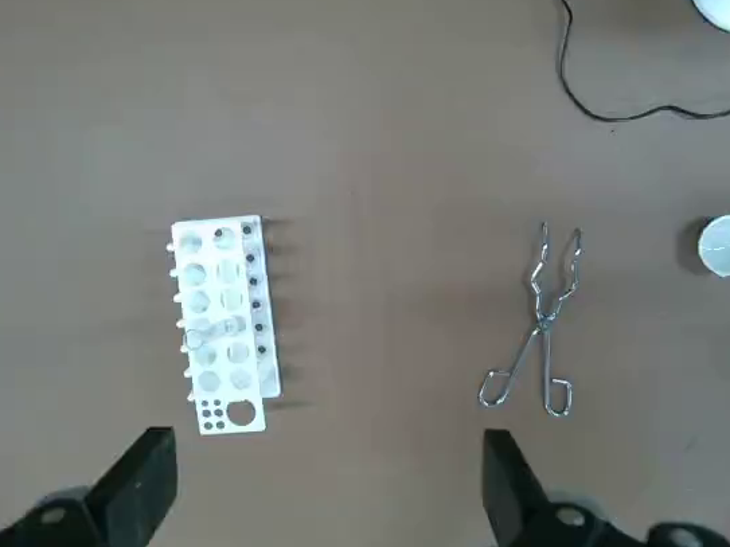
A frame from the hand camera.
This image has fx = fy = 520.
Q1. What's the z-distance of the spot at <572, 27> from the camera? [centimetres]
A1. Somewhere near 56.4 centimetres.

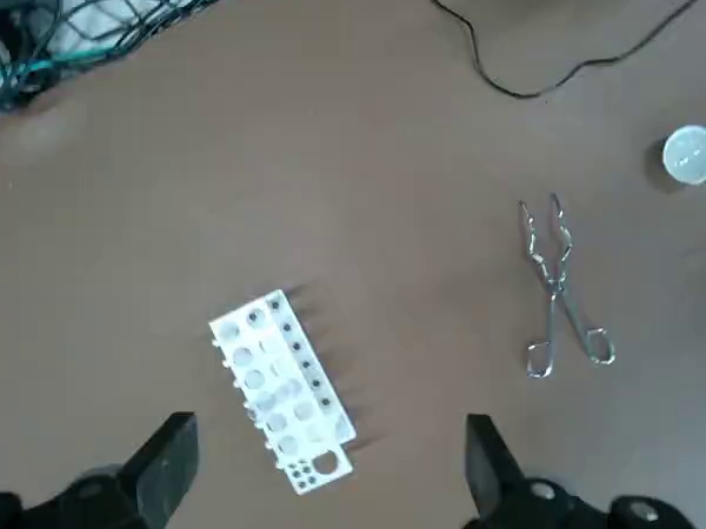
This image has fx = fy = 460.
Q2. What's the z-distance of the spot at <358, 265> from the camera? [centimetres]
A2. Somewhere near 59.4 centimetres.

